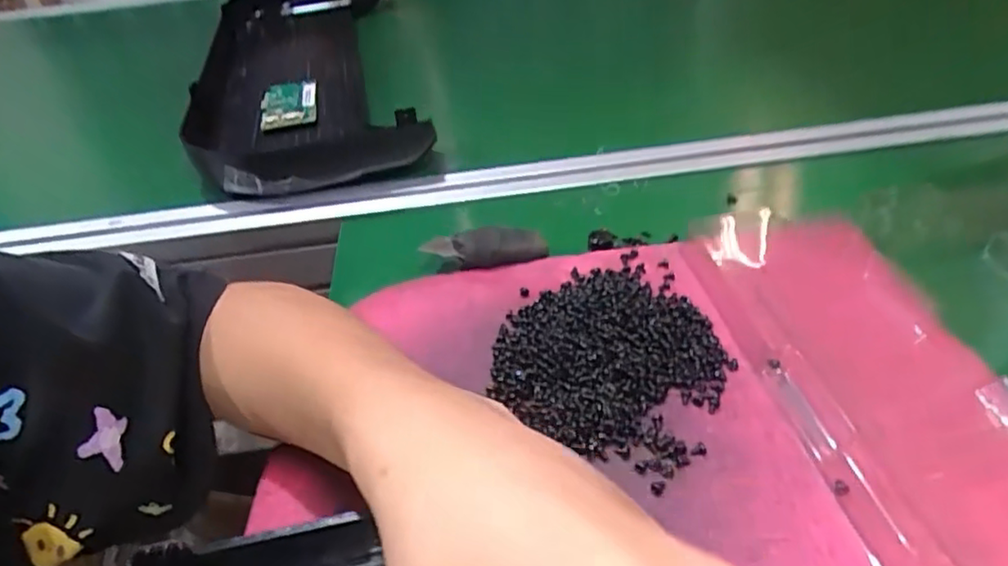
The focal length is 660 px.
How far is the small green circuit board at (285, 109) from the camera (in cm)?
61.8
